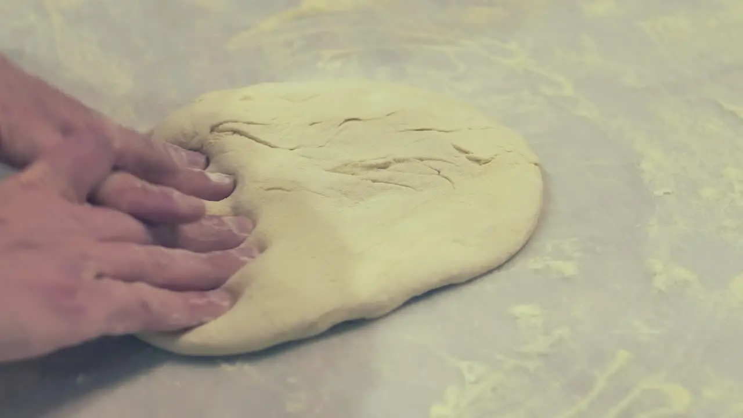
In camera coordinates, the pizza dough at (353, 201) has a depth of 47 centimetres.
